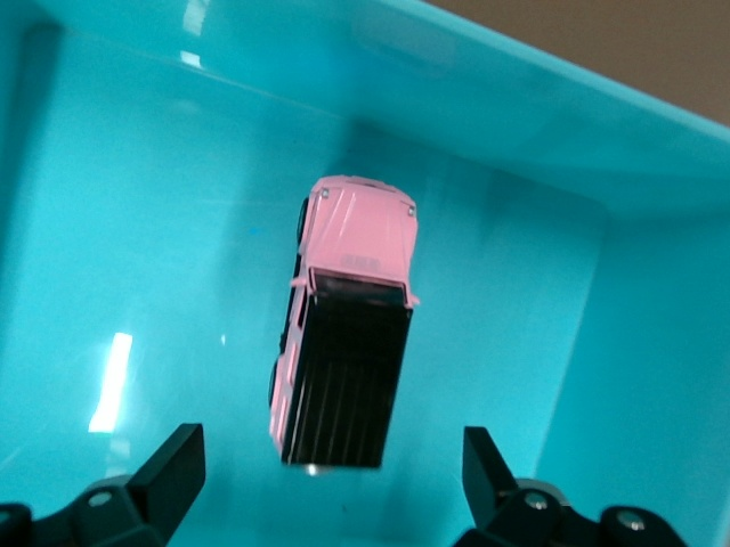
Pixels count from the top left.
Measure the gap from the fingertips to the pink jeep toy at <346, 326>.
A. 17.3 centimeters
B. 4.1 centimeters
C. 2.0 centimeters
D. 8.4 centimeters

B

